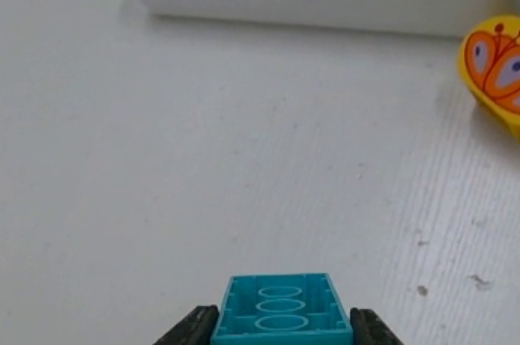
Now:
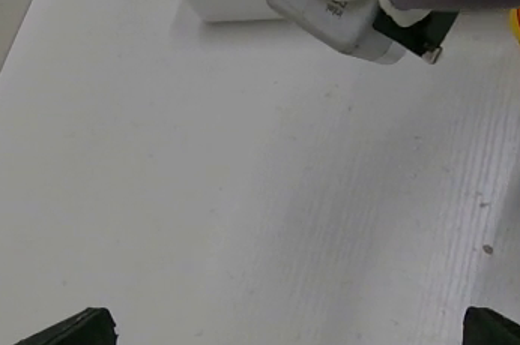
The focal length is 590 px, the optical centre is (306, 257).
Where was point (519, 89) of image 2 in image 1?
[466, 125]
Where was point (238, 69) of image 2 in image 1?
[183, 70]
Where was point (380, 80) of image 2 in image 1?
[329, 99]
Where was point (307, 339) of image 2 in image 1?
out of view
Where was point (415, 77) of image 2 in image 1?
[365, 100]
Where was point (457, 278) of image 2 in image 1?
[390, 317]
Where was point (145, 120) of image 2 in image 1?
[82, 114]
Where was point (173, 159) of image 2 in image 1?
[110, 161]
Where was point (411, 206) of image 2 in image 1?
[349, 237]
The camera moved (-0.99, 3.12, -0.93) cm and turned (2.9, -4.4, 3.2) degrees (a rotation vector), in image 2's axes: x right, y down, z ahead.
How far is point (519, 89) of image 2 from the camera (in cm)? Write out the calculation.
Match in image 1: (466, 125)
Lens distortion: small
Corrected for the turn = (466, 125) rotated by (-2.9, 4.4, -3.2) degrees = (507, 143)
Parallax in y = 143 − 89 = 54 px
Pixels from centre = 143 − 257 = -114 px
Depth = (focal length × move down − pixels from centre × move ahead) / parallax = (590 × 3.12 − (-114) × (-0.93)) / 54 = (1840.8 − 106.02) / 54 = 1734.78 / 54 = 32.1 cm
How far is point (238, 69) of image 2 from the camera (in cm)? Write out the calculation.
Match in image 1: (183, 70)
Lens distortion: small
Corrected for the turn = (183, 70) rotated by (-2.9, 4.4, -3.2) degrees = (222, 110)
Parallax in y = 110 − 69 = 41 px
Pixels from centre = 110 − 257 = -147 px
Depth = (focal length × move down − pixels from centre × move ahead) / parallax = (590 × 3.12 − (-147) × (-0.93)) / 41 = (1840.8 − 136.71) / 41 = 1704.09 / 41 = 41.6 cm
